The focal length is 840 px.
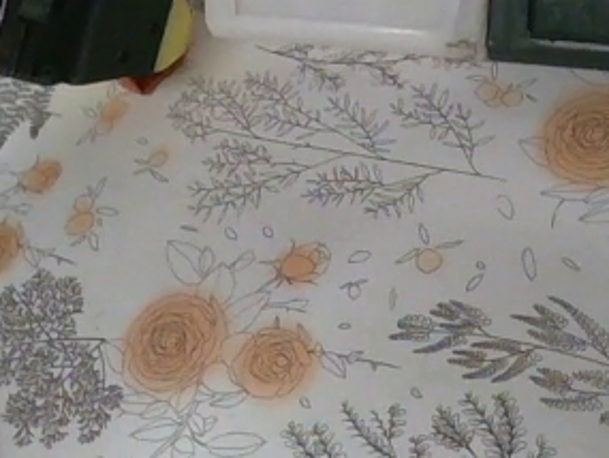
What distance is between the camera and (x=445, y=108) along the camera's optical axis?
32.9 centimetres

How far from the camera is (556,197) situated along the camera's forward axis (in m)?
0.29

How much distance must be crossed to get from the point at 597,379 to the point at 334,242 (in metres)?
0.11

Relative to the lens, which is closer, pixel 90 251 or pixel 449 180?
pixel 449 180

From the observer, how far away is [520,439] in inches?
9.97

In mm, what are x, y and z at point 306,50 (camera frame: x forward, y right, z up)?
(369, 1, 79)

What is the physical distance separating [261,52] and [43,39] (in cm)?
9.8

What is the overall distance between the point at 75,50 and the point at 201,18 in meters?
0.09

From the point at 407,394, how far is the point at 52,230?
6.85 inches

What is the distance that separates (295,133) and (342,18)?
5.2cm

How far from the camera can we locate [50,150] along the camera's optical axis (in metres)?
0.39

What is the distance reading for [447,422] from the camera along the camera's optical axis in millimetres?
263

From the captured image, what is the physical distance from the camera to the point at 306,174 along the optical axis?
0.33 m

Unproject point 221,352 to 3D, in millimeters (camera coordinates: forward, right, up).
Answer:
(302, -30, -44)

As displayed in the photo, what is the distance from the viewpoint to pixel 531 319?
0.893 feet

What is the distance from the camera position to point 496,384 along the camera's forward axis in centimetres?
26.5

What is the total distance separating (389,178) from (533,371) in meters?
0.09

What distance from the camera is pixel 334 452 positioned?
27.0 centimetres

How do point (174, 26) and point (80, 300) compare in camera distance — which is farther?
point (174, 26)

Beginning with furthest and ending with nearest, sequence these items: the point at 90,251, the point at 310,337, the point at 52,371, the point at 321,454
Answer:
1. the point at 90,251
2. the point at 52,371
3. the point at 310,337
4. the point at 321,454

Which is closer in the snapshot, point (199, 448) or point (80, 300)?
point (199, 448)

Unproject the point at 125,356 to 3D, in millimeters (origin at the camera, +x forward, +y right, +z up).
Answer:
(314, -66, -47)

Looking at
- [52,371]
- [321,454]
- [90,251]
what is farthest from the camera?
[90,251]
